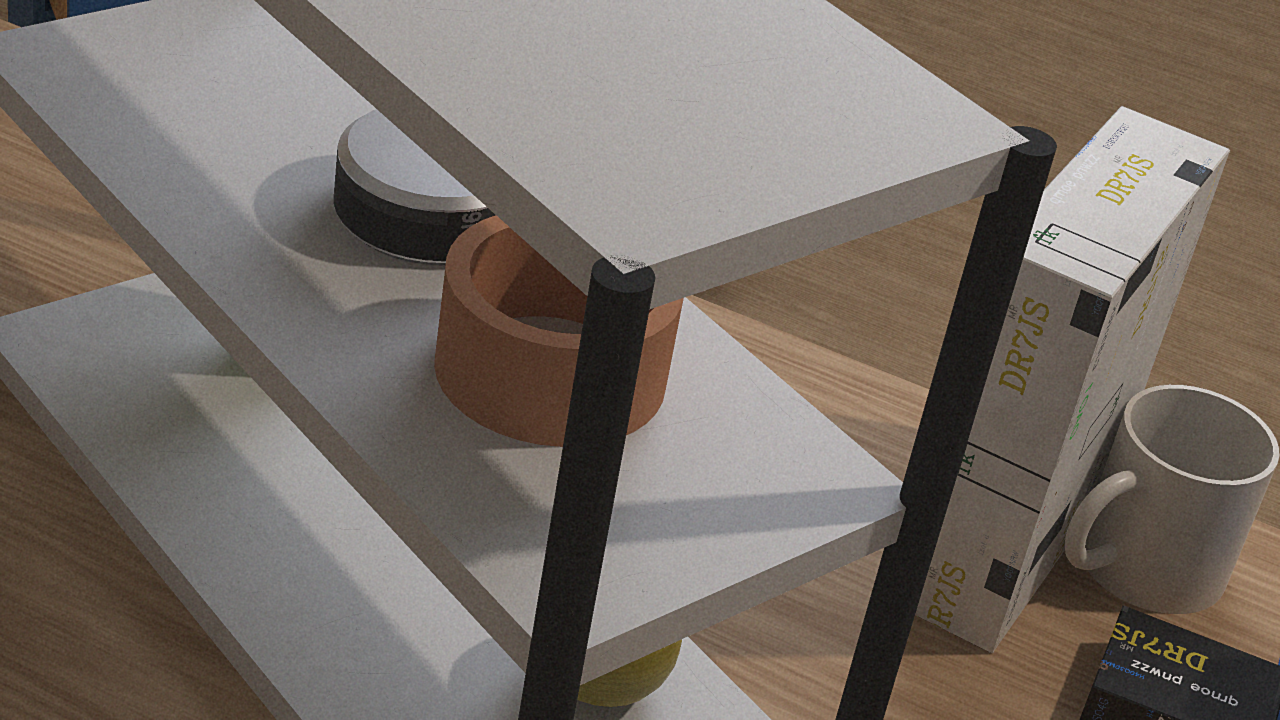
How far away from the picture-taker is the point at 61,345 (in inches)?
45.07

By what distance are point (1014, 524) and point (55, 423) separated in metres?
0.467

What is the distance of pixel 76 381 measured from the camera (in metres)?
1.124

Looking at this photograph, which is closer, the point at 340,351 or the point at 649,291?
the point at 649,291

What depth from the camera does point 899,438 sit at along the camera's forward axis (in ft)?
3.990

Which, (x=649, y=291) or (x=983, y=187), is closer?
(x=649, y=291)

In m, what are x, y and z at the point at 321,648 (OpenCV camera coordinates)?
(-0.142, 0.129, 1.001)

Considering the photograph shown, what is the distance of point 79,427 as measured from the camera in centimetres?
109.6

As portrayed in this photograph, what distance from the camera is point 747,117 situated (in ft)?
2.516

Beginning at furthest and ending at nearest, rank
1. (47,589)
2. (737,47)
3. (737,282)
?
(737,282) > (47,589) > (737,47)

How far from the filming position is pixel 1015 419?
1.018 meters

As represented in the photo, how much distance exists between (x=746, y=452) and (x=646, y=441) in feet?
0.132

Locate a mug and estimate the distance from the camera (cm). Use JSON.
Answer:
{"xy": [1168, 511], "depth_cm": 109.7}

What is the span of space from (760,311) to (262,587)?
191.2 cm

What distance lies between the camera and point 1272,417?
2883 millimetres

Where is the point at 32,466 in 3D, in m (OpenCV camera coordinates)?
(-0.297, 0.052, 1.096)

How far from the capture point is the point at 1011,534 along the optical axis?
104.9 centimetres

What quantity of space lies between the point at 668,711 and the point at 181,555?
23.7 centimetres
